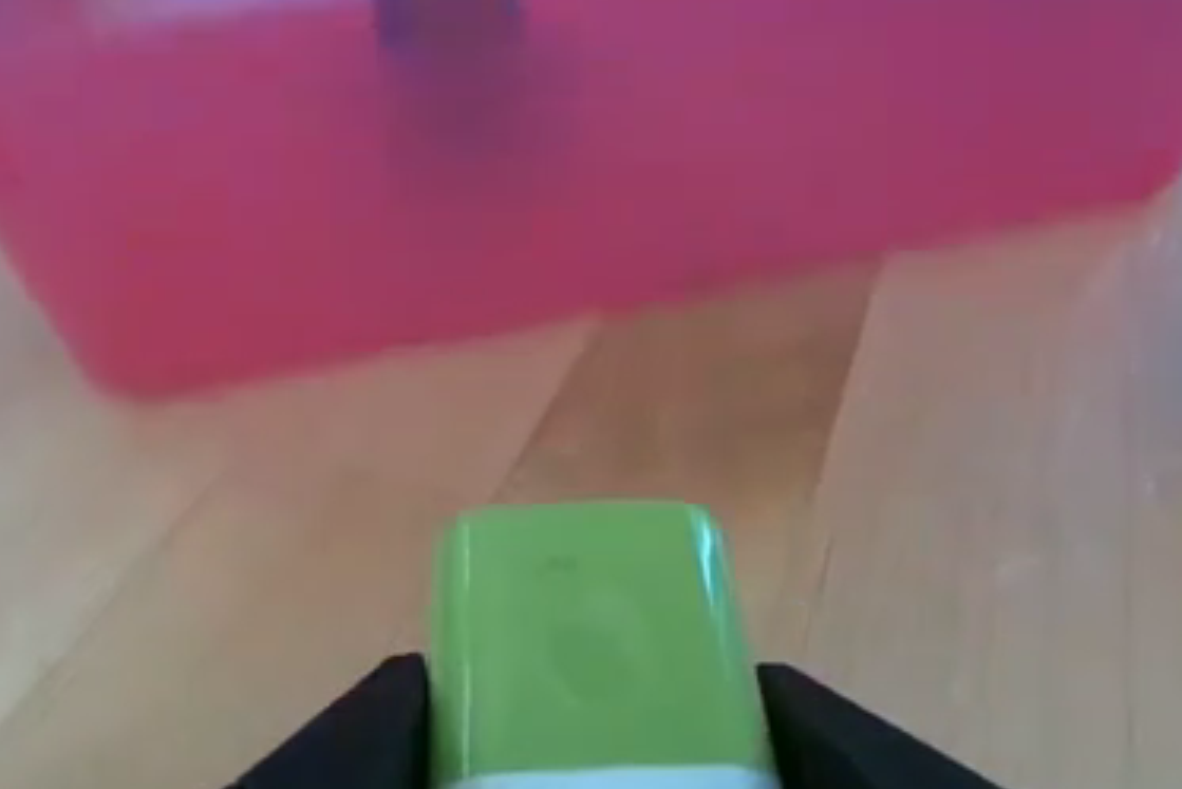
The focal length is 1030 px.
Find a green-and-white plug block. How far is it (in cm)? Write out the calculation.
Pixel: (603, 781)
Edges: (435, 736), (765, 736)
Size in pixels = 765 - 435 = 330 px
True size: about 2.9 cm
Depth = focal length * true size / size in pixels = 1030 * 2.9 / 330 = 9.1 cm
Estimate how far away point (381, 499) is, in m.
0.17
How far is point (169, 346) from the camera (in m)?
0.18
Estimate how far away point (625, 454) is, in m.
0.17
